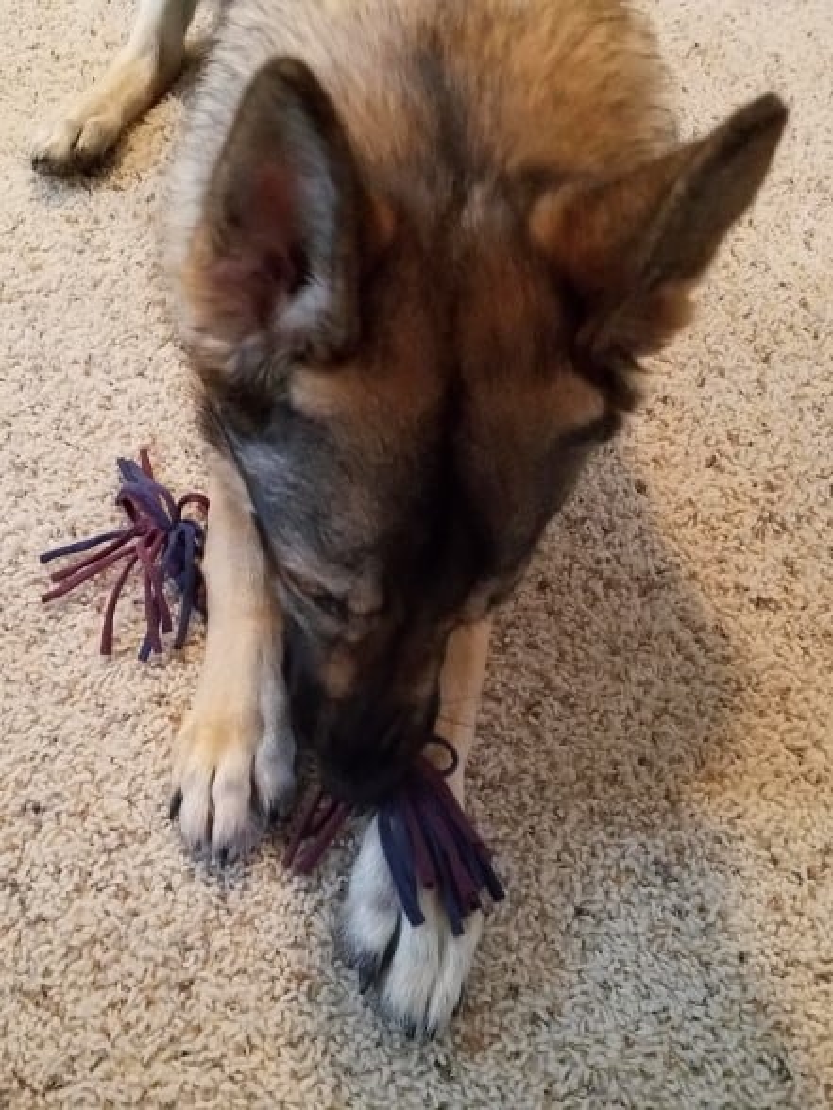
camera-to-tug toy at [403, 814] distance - 0.920 m
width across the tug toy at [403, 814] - 0.091 m
